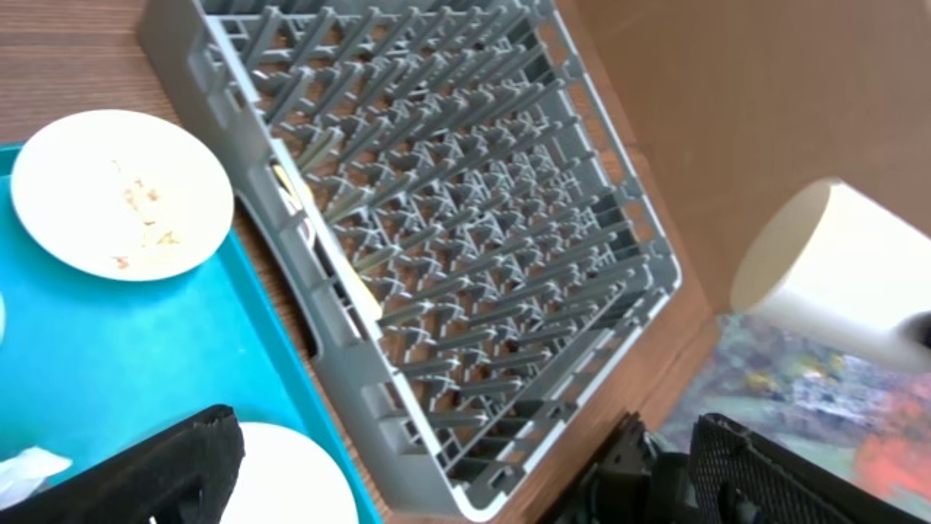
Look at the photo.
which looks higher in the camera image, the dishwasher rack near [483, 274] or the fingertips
The dishwasher rack near [483, 274]
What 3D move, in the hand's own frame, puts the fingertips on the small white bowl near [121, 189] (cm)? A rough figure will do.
25cm to the left, 3cm down, 26cm forward
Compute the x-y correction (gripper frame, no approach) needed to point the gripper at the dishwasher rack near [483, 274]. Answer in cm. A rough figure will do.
2cm to the right, 18cm down
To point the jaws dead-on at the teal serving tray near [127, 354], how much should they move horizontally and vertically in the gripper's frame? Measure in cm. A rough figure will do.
23cm to the left, 13cm down
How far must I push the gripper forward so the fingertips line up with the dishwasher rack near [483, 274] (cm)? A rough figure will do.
About 41cm
